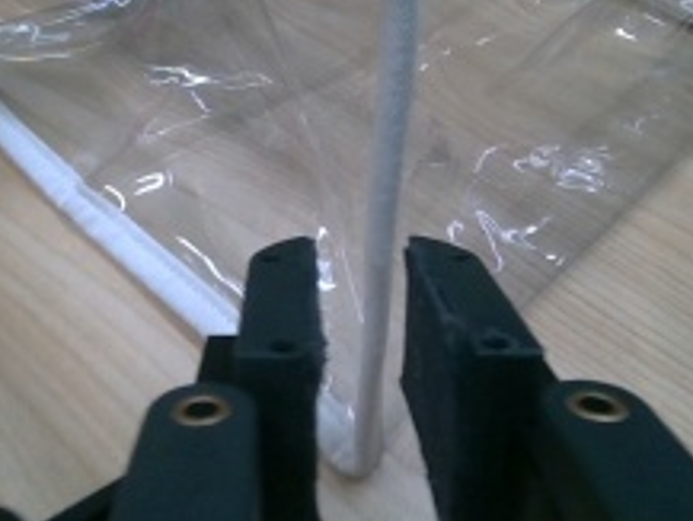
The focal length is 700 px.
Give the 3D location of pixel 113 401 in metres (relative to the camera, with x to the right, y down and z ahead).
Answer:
(-0.053, 0.032, 0.156)

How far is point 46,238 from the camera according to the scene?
18.4cm

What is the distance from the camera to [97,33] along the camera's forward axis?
246 millimetres

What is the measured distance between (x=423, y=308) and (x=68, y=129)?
16.0cm

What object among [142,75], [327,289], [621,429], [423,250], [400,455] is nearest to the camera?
[621,429]

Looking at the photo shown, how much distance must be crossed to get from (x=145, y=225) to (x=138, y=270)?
0.69 inches

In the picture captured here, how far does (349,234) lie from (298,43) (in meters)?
0.10

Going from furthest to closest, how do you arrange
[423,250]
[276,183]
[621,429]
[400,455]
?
[276,183] > [400,455] > [423,250] > [621,429]

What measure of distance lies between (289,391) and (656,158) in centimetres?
19.6

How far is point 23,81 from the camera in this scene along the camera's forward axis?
22.4 cm

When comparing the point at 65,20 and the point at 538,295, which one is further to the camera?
the point at 65,20

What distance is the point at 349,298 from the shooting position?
18.0 centimetres

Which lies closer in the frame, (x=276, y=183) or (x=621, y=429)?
(x=621, y=429)

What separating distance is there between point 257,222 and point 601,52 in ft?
0.52

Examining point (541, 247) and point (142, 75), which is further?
point (142, 75)

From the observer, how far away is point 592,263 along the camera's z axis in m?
0.20

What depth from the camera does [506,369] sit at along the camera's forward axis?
0.250 feet

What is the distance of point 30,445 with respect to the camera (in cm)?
14.7

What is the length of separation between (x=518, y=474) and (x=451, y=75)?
7.61 inches

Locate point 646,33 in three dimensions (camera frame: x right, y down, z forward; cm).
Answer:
(11.9, -9.0, 28.1)

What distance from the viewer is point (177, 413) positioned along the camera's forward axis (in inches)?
2.67

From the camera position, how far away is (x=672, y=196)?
0.22m

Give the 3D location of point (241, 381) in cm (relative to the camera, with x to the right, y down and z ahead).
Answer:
(-1.1, 1.3, 7.4)
